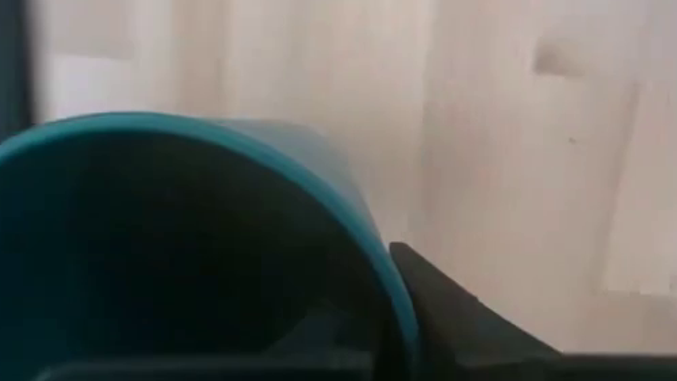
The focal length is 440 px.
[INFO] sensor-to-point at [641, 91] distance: 190 millimetres.
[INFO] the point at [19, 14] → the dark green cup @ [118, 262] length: 151 millimetres.
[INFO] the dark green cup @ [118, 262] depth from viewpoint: 134 millimetres.
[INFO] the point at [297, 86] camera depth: 203 millimetres.
